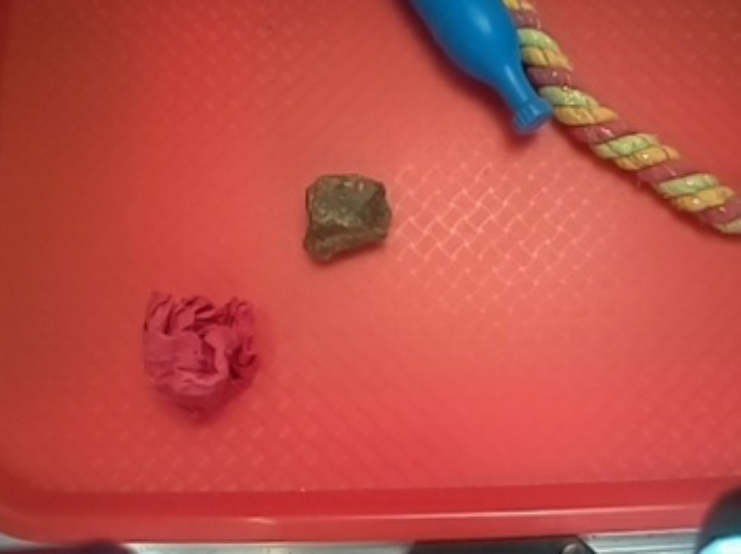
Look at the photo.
Q1. Turning the camera which way, right or left, would fail to move the orange-red tray seen at (643, 366) toward the centre of the frame?
A1. Left.

Q2. Lit by the same flash from equal distance, which of the red paper seen at (199, 348) or the orange-red tray seen at (643, 366) would block less of the light?
A2. The red paper.

Q3. A tally swapped the sizes of the two items. Which item, the orange-red tray seen at (643, 366) or the red paper seen at (199, 348), did it record as the large one?
A3. The red paper.

